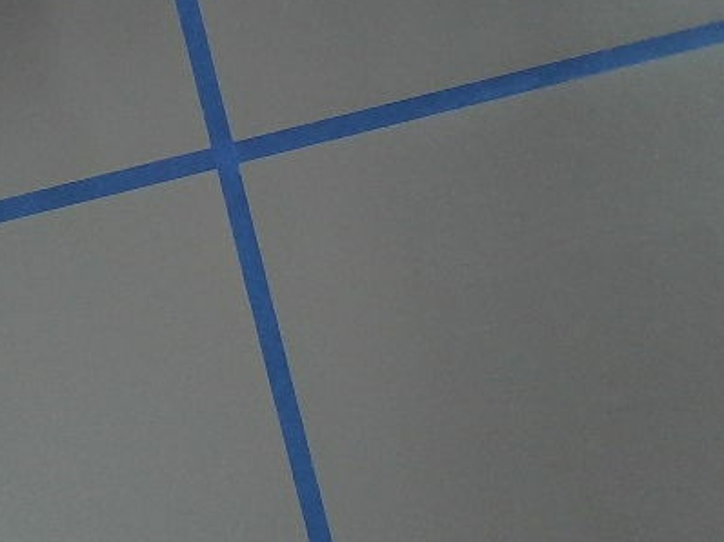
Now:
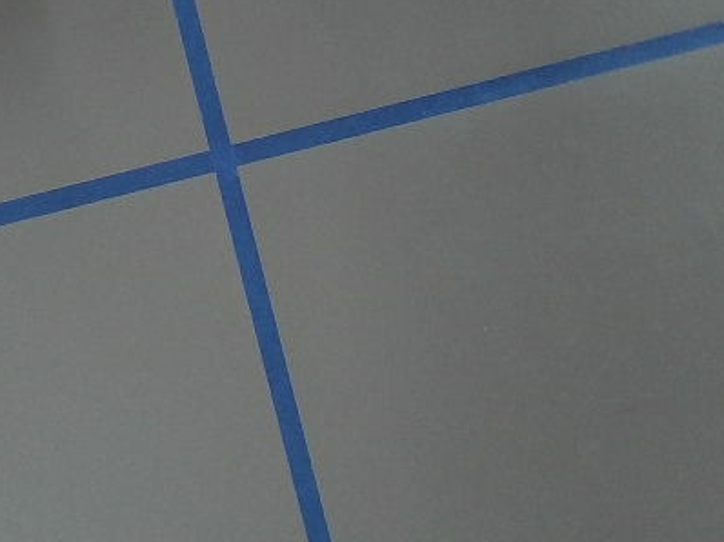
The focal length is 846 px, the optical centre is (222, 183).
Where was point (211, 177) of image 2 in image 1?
[213, 174]
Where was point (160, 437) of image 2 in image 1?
[161, 434]
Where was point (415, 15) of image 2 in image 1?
[417, 13]
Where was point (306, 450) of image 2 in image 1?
[307, 447]
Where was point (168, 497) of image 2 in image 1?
[168, 494]
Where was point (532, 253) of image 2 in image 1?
[533, 252]
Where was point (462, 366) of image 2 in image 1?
[463, 364]
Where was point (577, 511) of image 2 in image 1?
[578, 510]
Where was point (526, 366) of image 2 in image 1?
[527, 364]
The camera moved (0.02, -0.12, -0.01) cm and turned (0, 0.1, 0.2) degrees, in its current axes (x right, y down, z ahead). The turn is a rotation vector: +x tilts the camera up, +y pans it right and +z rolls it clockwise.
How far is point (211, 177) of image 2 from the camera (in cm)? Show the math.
In image 1: (213, 174)
Lens distortion: small
Corrected for the turn = (213, 174) rotated by (0, -0.1, -0.2) degrees = (211, 174)
Disparity in y = 174 − 177 = -3 px, too small to triangulate
Depth ≈ 39.0 cm
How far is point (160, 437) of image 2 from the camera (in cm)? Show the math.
In image 1: (161, 434)
Lens distortion: small
Corrected for the turn = (161, 434) rotated by (0, -0.1, -0.2) degrees = (160, 434)
Disparity in y = 434 − 437 = -3 px, too small to triangulate
Depth ≈ 38.8 cm
